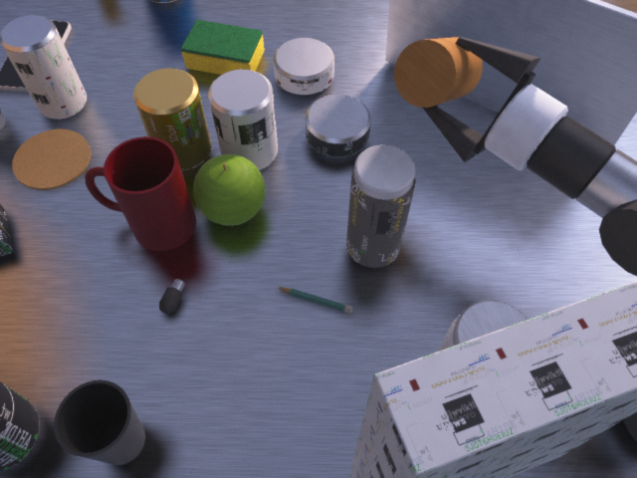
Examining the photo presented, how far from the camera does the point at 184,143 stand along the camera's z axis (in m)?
0.71

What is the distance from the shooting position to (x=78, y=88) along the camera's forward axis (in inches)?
30.92

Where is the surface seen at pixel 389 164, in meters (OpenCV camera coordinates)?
(0.069, -0.072, 0.569)

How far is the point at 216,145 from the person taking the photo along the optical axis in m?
0.78

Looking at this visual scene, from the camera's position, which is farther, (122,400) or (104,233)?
(104,233)

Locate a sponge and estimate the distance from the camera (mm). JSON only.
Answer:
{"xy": [222, 48], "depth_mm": 820}

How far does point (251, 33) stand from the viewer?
836 mm

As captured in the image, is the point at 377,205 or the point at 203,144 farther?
the point at 203,144

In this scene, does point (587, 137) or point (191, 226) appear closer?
point (587, 137)

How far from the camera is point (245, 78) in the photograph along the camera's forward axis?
0.69m

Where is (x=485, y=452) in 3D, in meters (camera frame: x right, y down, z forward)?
(0.086, 0.110, 0.304)

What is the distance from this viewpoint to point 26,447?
0.56m

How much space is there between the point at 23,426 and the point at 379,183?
15.88 inches

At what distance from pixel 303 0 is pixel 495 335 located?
0.76 m

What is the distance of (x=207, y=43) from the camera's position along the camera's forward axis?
82.5 cm

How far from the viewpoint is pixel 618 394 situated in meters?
0.30

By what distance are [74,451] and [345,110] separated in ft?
1.64

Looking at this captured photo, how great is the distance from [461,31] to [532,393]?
1.786ft
